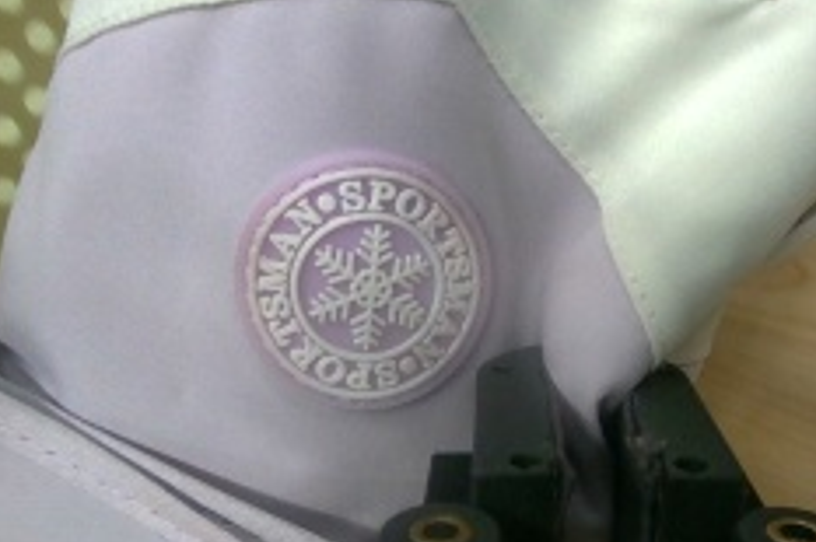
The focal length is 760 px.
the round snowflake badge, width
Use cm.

2.7 cm

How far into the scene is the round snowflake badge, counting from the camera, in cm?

9.2 cm

